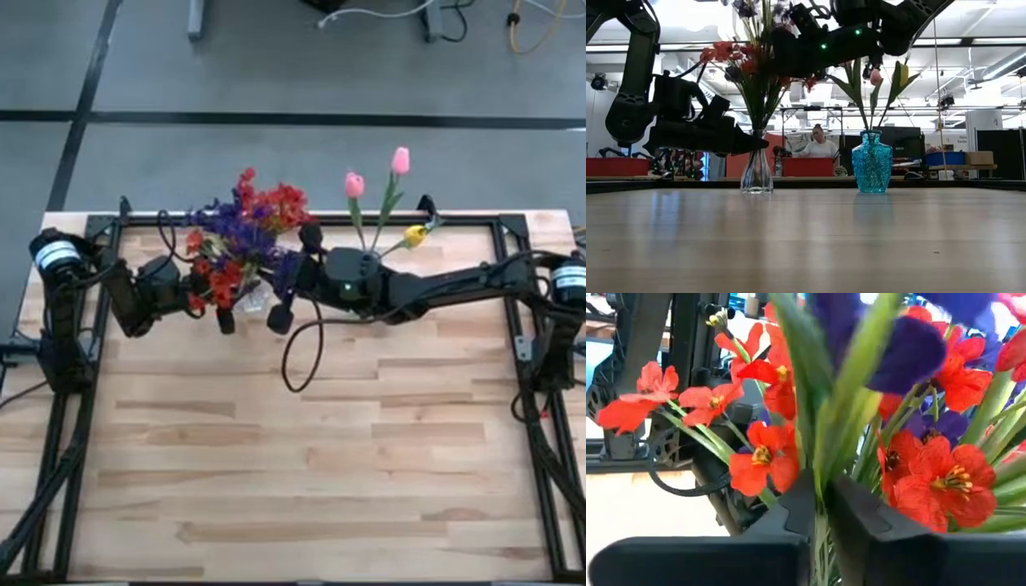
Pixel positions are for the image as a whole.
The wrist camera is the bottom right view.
Prompt: how much do we shift the wrist sideways to center the fingers on the purple flower at column 899, row 349
Report lengths in mm.
Response: 20 mm right.

Prompt: Which vertical adjustment, up or down in the camera picture, aims the jaws straight at the purple flower at column 899, row 349?
Response: Up.

